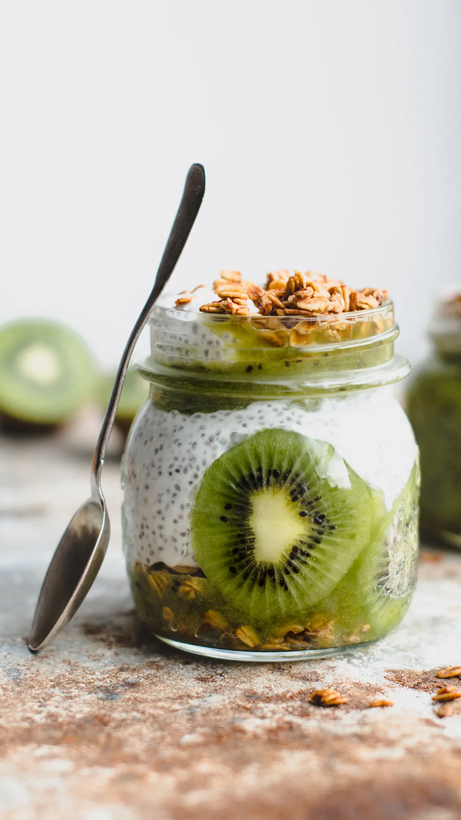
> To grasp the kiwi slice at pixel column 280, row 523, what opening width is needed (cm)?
4.7 cm
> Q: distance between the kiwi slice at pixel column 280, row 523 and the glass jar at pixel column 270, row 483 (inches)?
0.4 in
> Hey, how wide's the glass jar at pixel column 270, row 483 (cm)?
7.5 cm
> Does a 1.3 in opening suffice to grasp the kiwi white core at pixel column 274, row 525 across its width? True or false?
true
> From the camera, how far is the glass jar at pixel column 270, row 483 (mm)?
335 mm
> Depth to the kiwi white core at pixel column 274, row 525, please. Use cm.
33.5 cm
